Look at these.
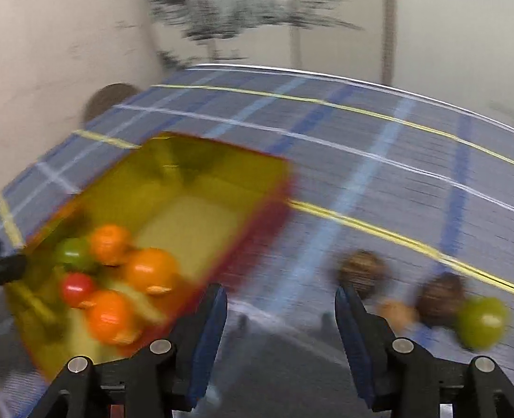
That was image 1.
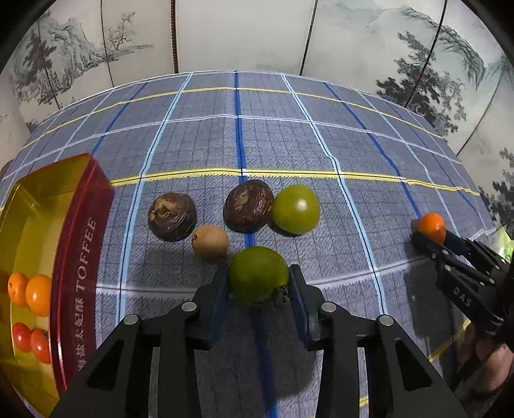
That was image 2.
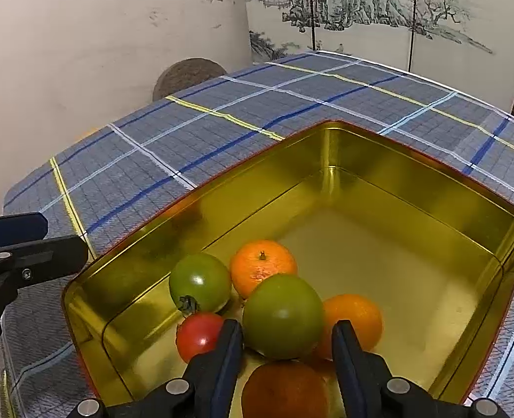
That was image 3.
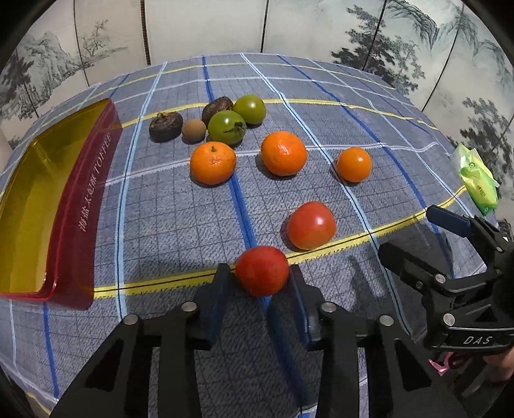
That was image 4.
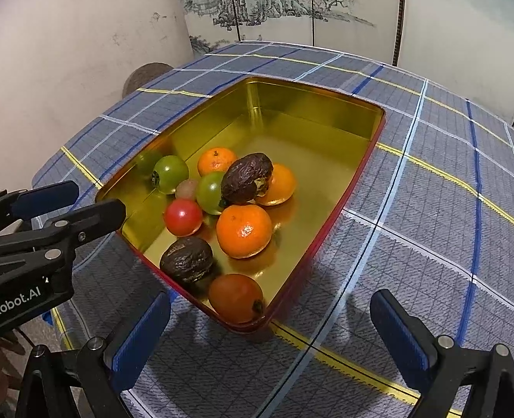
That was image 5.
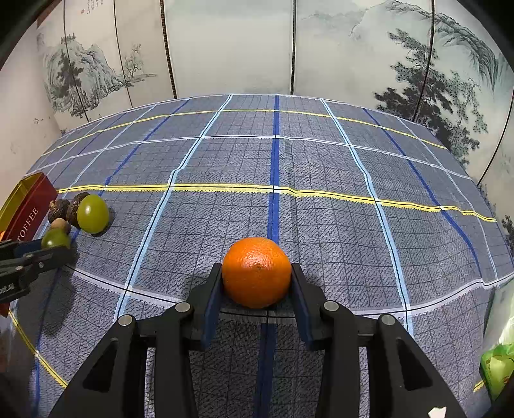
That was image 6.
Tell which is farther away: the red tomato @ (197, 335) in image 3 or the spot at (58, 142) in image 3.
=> The spot at (58, 142) in image 3
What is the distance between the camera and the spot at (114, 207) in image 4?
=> 0.142 meters
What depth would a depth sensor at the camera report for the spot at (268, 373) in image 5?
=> 0.124 meters
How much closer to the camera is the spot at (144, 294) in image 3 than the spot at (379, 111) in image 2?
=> 0.150 meters
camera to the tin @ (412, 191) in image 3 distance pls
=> 0.210 meters
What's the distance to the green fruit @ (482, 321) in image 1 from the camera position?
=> 0.125 meters
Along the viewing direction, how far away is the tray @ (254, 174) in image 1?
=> 0.265 meters
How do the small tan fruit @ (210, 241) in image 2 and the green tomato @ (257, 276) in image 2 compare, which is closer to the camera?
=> The green tomato
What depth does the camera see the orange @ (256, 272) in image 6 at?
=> 0.096 meters
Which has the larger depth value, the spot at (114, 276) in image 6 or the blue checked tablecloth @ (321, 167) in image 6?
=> The blue checked tablecloth @ (321, 167) in image 6
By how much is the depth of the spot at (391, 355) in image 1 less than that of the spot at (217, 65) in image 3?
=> 1.496 meters
